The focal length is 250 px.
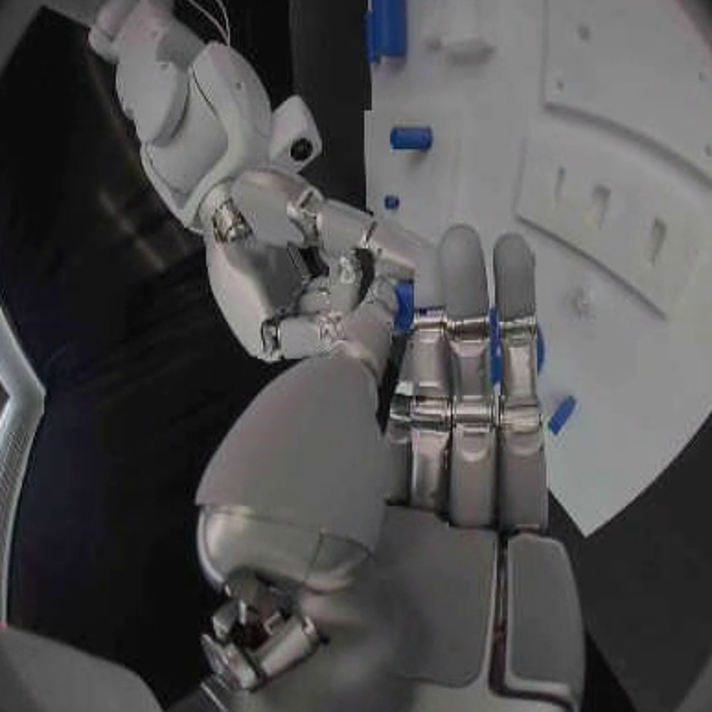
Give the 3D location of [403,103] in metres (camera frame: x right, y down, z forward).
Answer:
(0.043, -0.188, 0.185)

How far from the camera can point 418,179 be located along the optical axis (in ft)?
0.670

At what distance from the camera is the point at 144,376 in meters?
1.083

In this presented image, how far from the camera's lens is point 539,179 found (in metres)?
0.112

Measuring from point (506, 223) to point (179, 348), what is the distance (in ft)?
5.119

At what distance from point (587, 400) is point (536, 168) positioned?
0.128 m

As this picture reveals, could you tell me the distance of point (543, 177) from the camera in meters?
0.110

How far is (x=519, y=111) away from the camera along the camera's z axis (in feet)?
0.350

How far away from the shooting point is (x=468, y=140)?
14.8 cm

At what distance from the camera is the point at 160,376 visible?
43.75 inches

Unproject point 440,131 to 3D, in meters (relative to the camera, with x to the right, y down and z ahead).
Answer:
(0.067, -0.145, 0.163)

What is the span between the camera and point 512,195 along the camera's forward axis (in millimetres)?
134

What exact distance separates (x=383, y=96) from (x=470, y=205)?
13.8 centimetres

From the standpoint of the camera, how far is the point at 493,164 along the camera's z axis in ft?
0.452

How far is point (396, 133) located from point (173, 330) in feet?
5.252

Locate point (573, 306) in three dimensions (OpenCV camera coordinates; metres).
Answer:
(0.137, -0.026, 0.120)
